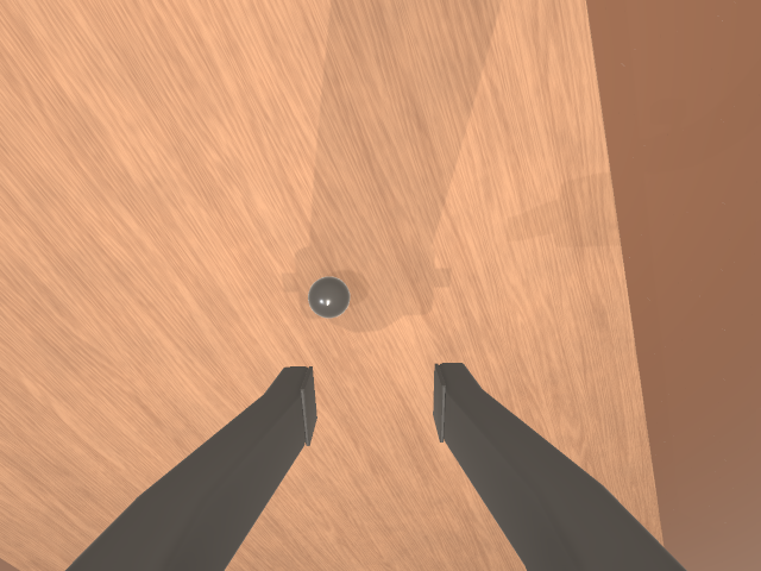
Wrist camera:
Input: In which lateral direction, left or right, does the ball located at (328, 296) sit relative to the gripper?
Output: Left.
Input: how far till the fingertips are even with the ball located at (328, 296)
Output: 7.4 inches.
